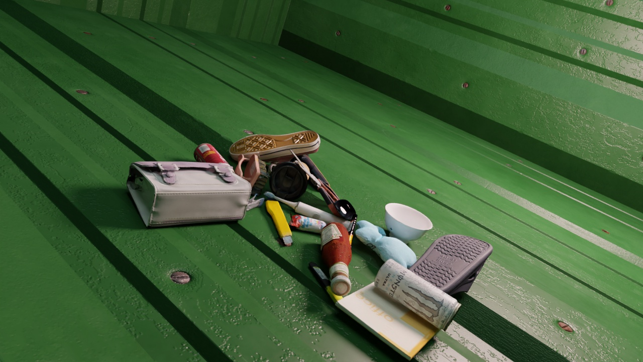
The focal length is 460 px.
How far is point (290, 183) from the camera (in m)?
1.08
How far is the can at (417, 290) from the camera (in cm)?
81.1
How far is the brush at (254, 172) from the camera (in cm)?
109.9
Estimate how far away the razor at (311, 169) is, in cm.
125.7
